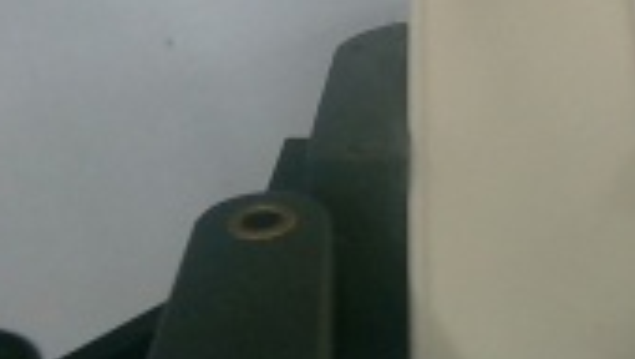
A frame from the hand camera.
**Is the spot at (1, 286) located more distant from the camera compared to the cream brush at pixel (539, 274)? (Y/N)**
Y

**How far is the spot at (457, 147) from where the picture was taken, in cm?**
Estimated at 8.2 cm.

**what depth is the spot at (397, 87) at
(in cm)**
I'd say 9.2 cm.

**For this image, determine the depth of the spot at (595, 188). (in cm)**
Looks like 7.7 cm.

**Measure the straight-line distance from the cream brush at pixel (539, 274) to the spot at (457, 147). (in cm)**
Straight line: 1.6 cm.

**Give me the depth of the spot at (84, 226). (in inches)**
Estimated at 7.2 in.

